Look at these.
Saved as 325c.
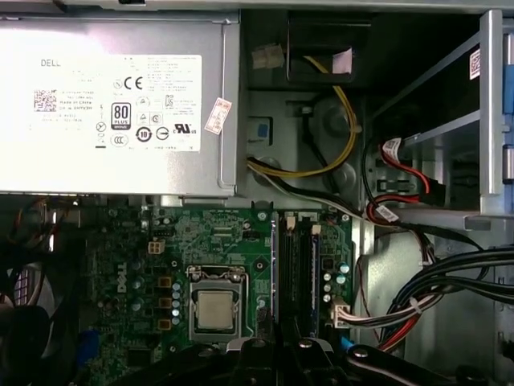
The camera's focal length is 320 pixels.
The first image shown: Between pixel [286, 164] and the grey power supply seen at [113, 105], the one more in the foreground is the grey power supply seen at [113, 105].
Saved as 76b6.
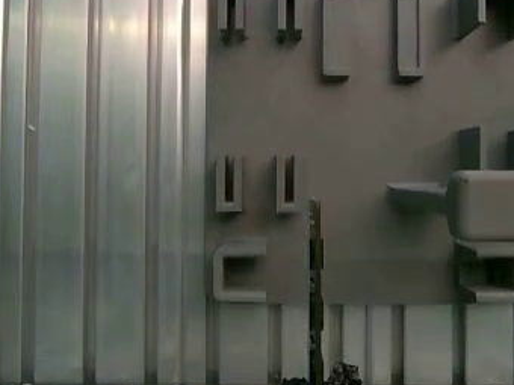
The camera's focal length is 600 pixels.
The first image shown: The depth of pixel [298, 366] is 94 mm.
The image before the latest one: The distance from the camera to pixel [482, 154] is 136 mm.
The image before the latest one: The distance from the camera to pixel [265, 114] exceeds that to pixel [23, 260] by 101 mm.
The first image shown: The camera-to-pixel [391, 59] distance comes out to 195 mm.
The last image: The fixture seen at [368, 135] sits 376 mm from the camera.
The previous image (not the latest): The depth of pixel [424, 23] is 144 mm.
